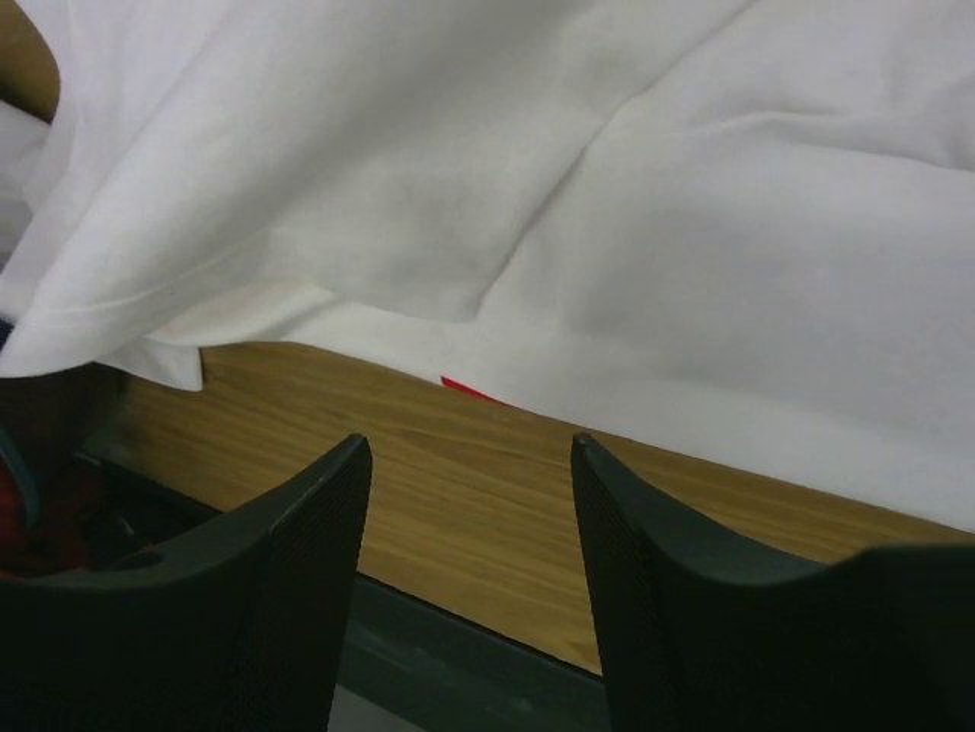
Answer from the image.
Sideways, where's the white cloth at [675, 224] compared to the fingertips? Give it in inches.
Right: 2.2 in.
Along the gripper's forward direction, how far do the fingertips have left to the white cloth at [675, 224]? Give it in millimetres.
About 50 mm.
